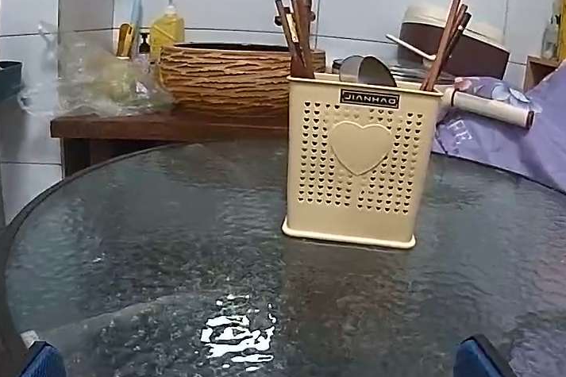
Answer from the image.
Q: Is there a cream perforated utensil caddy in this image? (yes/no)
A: Yes
